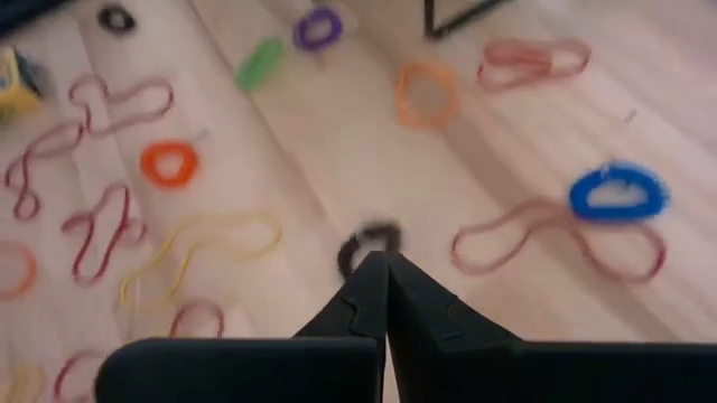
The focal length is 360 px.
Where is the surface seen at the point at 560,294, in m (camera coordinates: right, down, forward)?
(0.134, 0.059, 0.236)

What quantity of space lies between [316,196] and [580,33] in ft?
0.887

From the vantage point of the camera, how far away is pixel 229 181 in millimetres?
317

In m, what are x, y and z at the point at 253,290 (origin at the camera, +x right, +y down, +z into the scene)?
(-0.077, 0.065, 0.275)

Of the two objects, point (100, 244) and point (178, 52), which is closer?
point (100, 244)

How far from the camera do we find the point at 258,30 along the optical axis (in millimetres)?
387

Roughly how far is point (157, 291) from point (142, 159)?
0.130m

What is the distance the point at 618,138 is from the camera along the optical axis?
0.270 meters

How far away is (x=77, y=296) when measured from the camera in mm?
299

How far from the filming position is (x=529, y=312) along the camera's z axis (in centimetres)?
23.5

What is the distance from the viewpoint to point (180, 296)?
11.15 inches

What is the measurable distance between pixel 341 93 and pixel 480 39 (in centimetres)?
13.6

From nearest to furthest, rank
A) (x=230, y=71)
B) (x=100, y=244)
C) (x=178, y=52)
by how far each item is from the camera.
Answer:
(x=100, y=244), (x=230, y=71), (x=178, y=52)

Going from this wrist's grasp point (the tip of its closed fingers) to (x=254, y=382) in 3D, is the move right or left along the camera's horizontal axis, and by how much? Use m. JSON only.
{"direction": "left", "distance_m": 0.020}

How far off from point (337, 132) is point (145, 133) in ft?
0.648

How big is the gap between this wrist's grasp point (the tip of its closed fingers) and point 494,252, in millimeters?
170

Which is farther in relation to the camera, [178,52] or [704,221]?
[178,52]

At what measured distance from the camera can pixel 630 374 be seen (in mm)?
34

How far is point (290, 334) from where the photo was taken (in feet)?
0.844

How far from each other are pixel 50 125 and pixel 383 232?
381mm

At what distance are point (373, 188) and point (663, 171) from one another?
20.8 centimetres

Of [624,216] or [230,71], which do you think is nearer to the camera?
[624,216]

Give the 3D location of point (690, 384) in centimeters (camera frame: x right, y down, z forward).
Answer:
(3.2, 1.7, 3.4)

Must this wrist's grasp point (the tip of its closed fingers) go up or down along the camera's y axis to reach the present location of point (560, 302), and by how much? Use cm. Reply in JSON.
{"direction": "down", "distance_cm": 4.6}

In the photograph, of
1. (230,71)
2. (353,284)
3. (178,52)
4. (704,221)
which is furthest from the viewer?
(178,52)

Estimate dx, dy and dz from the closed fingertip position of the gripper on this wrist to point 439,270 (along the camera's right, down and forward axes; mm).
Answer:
(49, 28, 147)

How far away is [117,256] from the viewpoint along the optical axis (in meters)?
0.307
